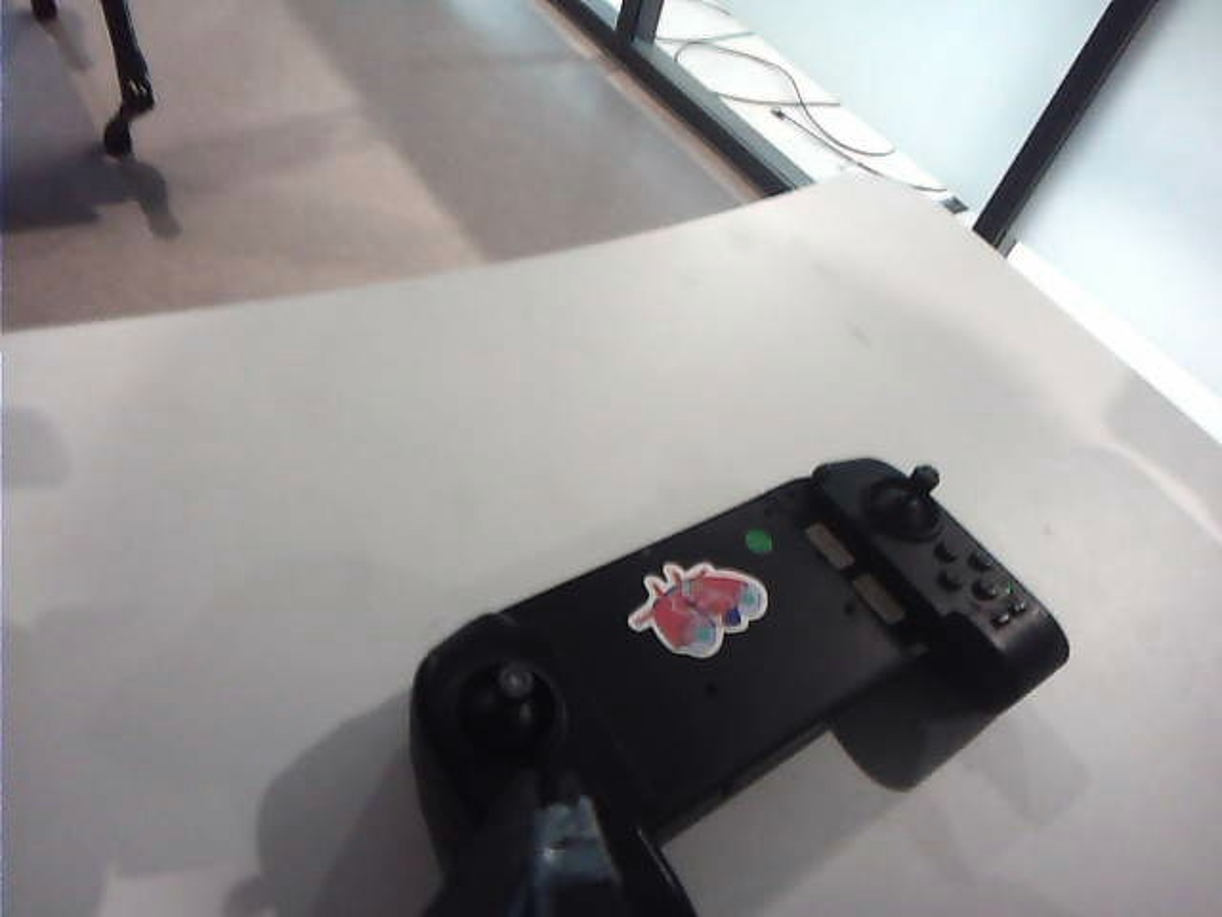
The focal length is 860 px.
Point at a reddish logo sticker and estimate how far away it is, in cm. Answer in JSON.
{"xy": [701, 602], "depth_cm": 29.2}
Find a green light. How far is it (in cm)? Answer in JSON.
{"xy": [757, 539], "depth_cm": 31.8}
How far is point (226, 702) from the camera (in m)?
0.264
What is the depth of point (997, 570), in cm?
32.0
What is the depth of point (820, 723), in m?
0.278
